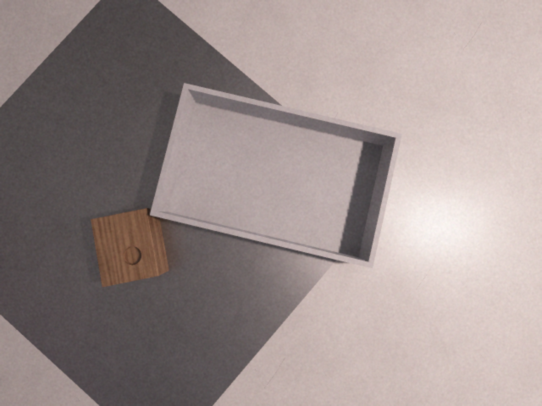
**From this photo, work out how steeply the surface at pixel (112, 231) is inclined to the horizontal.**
0 deg

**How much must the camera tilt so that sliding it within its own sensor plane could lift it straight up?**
87 deg

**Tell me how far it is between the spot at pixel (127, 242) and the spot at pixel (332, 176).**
20.3 cm

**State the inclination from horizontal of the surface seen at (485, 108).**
0 deg

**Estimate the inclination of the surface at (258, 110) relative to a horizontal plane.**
90 deg

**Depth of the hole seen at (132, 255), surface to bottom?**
0.5 cm

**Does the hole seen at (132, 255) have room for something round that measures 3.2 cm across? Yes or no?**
no

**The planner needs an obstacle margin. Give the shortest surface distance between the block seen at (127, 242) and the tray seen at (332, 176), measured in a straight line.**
0.4 cm

